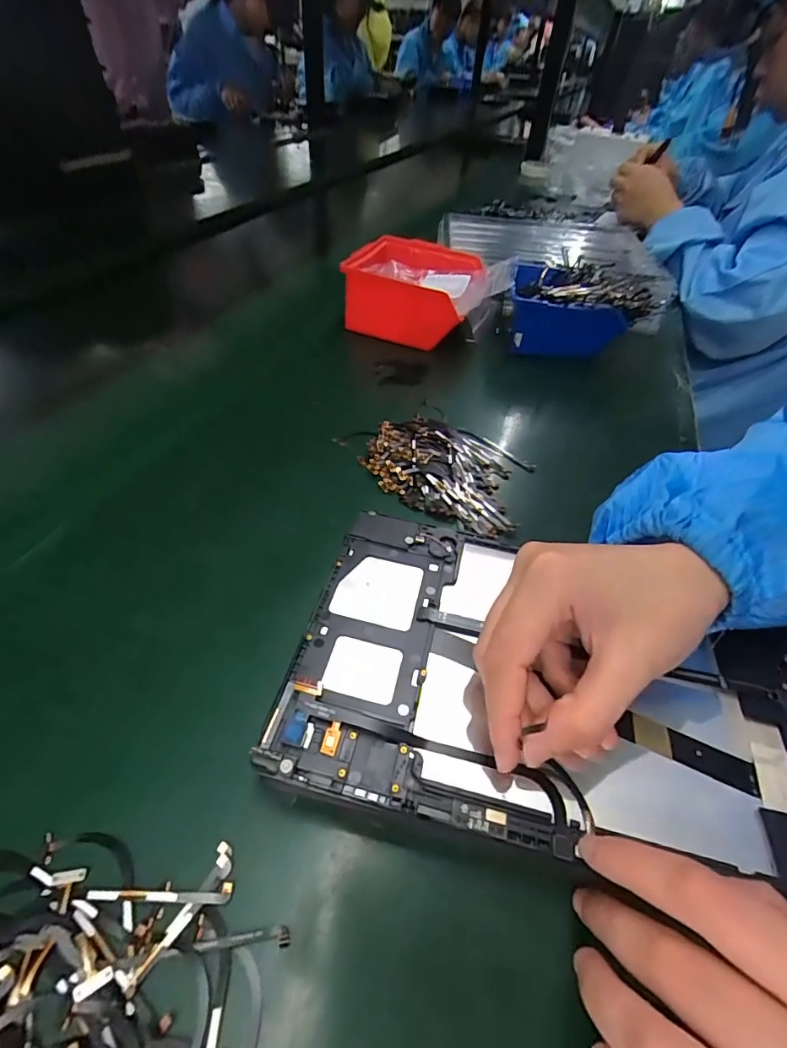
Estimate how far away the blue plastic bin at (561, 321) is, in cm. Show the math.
Endpoints: (509, 323), (628, 324)
Actual size ≈ 12.5 cm
Size in pixels = √((628 - 509)² + (324 - 323)²) = 119 px
Focal length ≈ 470 px
Depth = focal length × actual size / size in pixels = 470 × 12.5 / 119 = 49.4 cm
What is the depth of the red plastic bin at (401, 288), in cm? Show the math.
Endpoints: (339, 268), (485, 268)
Actual size ≈ 15.7 cm
Size in pixels = 485 - 339 = 146 px
Depth = focal length × actual size / size in pixels = 470 × 15.7 / 146 = 50.5 cm
